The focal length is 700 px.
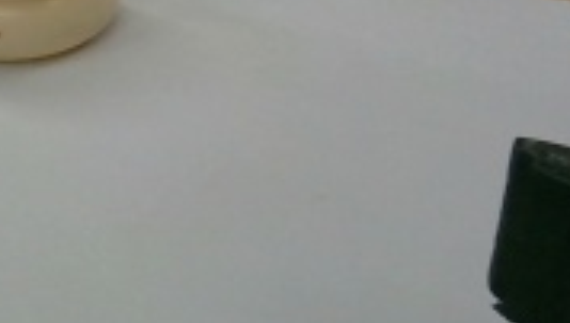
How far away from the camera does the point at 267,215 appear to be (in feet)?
0.819

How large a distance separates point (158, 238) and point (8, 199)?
5.9 centimetres

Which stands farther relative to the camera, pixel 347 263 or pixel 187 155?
pixel 187 155

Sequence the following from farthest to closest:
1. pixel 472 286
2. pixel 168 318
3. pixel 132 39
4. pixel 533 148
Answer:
pixel 132 39
pixel 472 286
pixel 168 318
pixel 533 148

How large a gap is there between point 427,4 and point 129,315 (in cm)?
26.5

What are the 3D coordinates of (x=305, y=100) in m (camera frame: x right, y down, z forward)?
(0.008, -0.027, 0.312)

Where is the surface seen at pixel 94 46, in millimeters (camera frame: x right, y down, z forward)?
(-95, -58, 336)

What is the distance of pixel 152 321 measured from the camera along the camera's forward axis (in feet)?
0.679

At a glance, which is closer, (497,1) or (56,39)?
(56,39)

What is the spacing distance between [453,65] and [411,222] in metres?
0.119

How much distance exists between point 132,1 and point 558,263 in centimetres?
32.6

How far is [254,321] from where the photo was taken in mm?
212

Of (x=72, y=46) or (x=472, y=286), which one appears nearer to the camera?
(x=472, y=286)

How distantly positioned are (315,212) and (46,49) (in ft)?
0.497

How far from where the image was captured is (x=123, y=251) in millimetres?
228

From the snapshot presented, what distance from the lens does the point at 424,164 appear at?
0.283 metres

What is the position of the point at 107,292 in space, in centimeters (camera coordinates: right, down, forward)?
(-5.5, 4.1, 21.3)

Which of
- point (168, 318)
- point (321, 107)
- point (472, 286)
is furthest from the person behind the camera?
point (321, 107)

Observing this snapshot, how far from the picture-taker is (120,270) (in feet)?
0.726

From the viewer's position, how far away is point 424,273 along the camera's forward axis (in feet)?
0.774

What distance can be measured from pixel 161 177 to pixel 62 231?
0.150 feet

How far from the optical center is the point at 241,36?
13.97 inches

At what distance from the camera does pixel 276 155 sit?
27.9 centimetres
